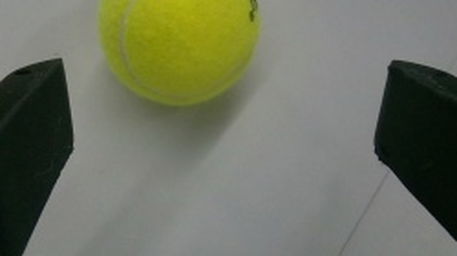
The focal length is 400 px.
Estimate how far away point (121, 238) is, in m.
0.158
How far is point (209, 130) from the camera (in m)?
0.182
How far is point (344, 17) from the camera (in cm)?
22.3
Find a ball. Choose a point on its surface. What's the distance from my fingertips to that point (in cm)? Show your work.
Where the fingertips would meet: at (216, 99), depth ~ 10.8 cm
Ball: at (178, 21), depth ~ 13.4 cm
Forward = object depth - fingertip depth = 13.4 - 10.8 = 2.6 cm
Right of the fingertips ~ -1.2 cm
Down from the fingertips ~ -2.8 cm
Straight-line distance = sqrt(forward**2 + right**2 + down**2) = sqrt(2.6**2 + (-1.2)**2 + (-2.8)**2) = 4.0 cm
